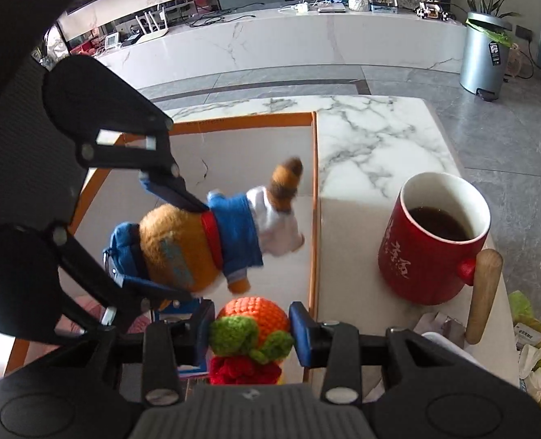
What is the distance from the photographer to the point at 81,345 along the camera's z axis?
0.07 meters

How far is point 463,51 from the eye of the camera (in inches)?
50.03

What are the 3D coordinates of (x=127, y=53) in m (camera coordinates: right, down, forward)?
(-0.853, -1.036, 1.522)

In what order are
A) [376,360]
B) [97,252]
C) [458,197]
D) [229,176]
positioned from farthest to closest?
[229,176]
[97,252]
[458,197]
[376,360]

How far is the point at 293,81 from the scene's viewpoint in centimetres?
142.7

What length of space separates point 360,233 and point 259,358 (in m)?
0.23

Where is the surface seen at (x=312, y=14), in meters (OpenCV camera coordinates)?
(0.229, -1.068, 1.317)

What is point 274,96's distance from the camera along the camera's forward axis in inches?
53.29

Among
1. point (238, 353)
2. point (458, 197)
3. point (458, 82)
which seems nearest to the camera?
point (238, 353)

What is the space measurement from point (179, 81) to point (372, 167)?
1.64 metres

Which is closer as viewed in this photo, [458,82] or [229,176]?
[229,176]

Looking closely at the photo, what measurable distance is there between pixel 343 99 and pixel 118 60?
1702 mm

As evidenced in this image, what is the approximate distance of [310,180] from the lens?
1.107 ft

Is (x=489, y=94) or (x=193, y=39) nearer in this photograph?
(x=489, y=94)

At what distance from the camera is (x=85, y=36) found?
162.7 centimetres

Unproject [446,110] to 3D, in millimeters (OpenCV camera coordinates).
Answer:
(798, -497, 1154)

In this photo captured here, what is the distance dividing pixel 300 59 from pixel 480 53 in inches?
38.34

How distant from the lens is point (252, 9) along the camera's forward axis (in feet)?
5.02

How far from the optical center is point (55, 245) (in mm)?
104

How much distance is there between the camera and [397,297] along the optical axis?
26.4 cm

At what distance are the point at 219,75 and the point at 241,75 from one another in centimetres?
15.1

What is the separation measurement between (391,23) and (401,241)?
1.57 meters
